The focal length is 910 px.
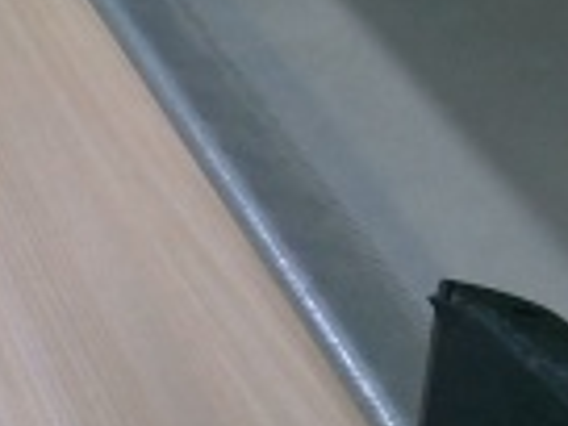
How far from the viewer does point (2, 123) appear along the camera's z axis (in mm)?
285

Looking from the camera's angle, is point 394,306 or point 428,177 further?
point 428,177

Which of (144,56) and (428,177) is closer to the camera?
(428,177)

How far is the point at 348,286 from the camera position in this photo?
254mm

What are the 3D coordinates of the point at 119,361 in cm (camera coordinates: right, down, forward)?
(-4.4, 4.0, 23.8)

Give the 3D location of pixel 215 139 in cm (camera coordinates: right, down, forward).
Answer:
(-2.2, -2.2, 28.2)

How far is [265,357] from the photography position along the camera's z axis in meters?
0.24

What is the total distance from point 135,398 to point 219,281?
4.1 cm

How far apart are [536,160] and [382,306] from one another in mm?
67

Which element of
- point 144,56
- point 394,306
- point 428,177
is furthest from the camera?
point 144,56

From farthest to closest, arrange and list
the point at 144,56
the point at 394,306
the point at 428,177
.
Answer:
1. the point at 144,56
2. the point at 428,177
3. the point at 394,306

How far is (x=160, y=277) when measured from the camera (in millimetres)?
254

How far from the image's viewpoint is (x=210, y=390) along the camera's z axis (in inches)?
9.25

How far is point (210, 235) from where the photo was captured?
10.35 inches

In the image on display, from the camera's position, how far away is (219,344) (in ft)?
0.80

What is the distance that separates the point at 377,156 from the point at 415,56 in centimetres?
4.3

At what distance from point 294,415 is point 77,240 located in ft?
0.27

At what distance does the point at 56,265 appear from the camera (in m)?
0.26

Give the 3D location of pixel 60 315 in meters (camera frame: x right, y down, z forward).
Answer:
(-0.062, 0.028, 0.246)

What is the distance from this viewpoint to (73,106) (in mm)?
290

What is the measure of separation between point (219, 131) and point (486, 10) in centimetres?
9.8
